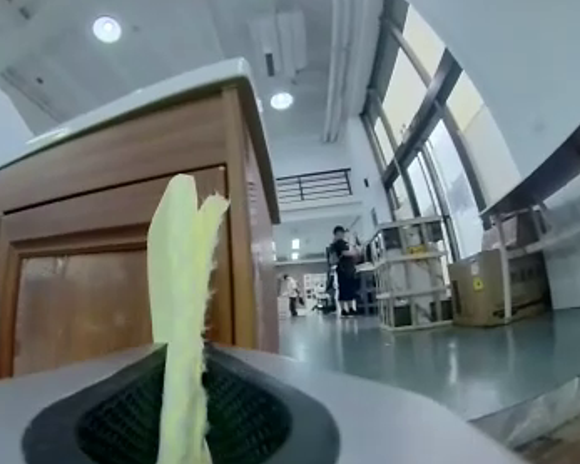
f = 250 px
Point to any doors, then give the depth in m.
(94, 306), 0.14 m
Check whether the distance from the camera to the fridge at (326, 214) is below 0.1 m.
Fridge not found
